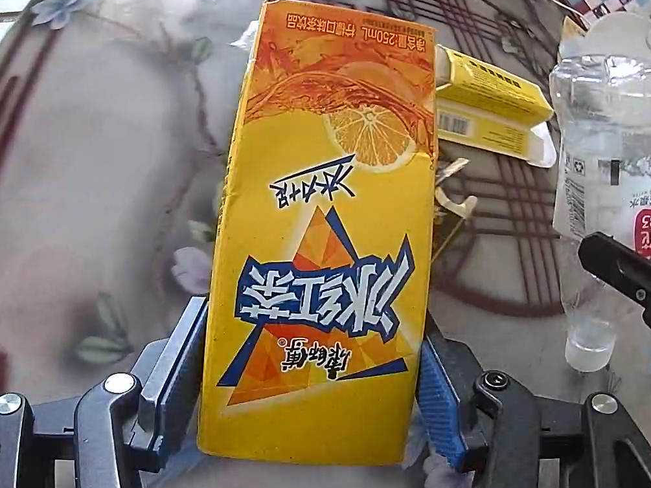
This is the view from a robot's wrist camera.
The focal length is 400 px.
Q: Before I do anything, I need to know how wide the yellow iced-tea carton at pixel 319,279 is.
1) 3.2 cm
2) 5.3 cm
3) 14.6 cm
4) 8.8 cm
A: 2
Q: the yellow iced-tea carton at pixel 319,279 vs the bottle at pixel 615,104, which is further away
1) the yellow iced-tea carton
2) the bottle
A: 2
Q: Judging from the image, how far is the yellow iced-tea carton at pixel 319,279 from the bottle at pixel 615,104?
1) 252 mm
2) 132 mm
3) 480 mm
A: 2
